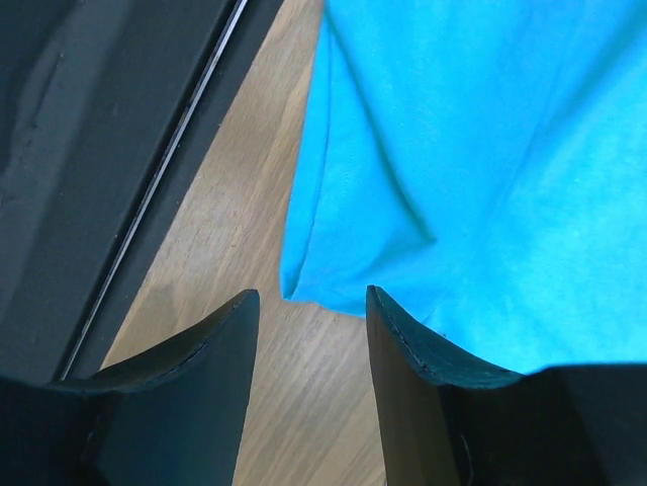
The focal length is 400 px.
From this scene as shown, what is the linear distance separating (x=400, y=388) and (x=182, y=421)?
4.3cm

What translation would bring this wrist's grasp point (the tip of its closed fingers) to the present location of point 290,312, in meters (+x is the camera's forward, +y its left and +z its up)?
(0.072, 0.014, -0.017)

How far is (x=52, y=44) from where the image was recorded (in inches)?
7.72

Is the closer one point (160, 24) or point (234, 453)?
point (234, 453)

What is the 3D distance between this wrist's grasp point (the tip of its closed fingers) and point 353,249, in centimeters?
6.4

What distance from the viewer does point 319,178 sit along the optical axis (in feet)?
0.670

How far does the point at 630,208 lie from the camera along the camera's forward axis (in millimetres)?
196

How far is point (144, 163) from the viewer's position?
0.680 ft

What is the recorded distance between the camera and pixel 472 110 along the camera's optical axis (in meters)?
0.191

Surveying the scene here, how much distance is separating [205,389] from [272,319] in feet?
0.454

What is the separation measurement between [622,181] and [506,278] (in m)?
0.072

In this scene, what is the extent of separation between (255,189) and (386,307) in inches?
4.57

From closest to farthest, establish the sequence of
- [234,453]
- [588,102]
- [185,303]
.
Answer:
1. [234,453]
2. [588,102]
3. [185,303]

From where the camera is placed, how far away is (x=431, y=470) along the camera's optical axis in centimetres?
6.6

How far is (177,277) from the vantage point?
221mm

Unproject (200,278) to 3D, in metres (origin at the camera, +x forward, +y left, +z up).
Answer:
(0.221, 0.069, -0.018)

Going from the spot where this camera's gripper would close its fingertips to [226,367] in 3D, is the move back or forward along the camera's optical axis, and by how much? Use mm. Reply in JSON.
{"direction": "back", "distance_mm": 48}

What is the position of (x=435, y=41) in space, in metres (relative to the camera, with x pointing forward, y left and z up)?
(0.186, -0.051, 0.096)

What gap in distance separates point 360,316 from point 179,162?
0.412 ft

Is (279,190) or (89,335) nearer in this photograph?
(279,190)

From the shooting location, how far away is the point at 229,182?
0.209m

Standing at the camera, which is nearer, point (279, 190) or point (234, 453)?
point (234, 453)

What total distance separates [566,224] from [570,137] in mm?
42

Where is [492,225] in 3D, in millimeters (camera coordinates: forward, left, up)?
(200, -84, 10)

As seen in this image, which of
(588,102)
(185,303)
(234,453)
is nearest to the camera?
(234,453)

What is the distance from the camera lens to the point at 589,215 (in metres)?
0.197

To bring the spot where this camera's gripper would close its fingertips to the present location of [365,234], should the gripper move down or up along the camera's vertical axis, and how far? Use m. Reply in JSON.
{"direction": "up", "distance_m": 0.025}
